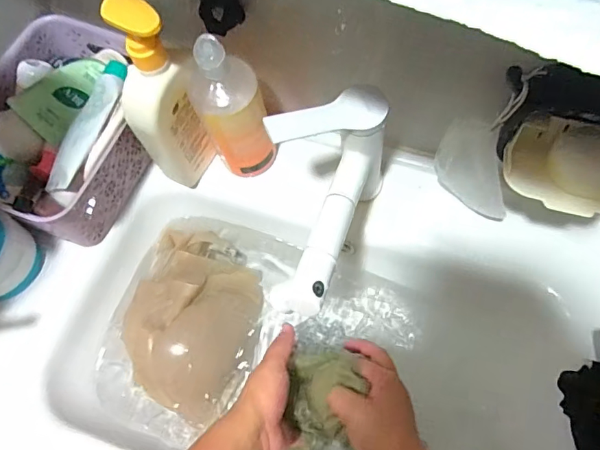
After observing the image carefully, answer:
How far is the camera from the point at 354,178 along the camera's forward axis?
17.56 inches

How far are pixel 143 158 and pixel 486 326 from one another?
17.74 inches

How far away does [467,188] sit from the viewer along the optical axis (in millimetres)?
498

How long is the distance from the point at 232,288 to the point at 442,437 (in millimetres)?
298

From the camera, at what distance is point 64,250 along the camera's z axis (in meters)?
0.574

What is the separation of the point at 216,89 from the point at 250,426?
1.025ft

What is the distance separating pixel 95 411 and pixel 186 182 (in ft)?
0.908

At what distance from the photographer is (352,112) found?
401mm

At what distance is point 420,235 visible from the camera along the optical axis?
1.888ft

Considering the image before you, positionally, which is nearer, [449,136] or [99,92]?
[449,136]

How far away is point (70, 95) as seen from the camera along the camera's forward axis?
0.548 m

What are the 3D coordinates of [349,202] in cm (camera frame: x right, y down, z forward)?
(4.5, -2.1, 42.9)

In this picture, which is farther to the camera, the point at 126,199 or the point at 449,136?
the point at 126,199

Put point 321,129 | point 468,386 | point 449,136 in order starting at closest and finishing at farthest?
1. point 321,129
2. point 449,136
3. point 468,386

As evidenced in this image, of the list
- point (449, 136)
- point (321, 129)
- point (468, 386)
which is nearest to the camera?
point (321, 129)

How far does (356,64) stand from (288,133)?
0.667ft

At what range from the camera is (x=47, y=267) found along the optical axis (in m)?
0.564

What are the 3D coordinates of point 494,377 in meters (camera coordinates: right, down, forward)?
(0.216, 0.169, 0.519)

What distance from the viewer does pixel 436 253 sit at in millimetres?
572

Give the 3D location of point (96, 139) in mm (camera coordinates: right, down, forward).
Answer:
(-210, -88, 508)

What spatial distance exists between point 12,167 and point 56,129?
62 mm

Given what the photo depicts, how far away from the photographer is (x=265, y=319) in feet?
1.928

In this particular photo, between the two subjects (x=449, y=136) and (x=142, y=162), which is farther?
(x=142, y=162)
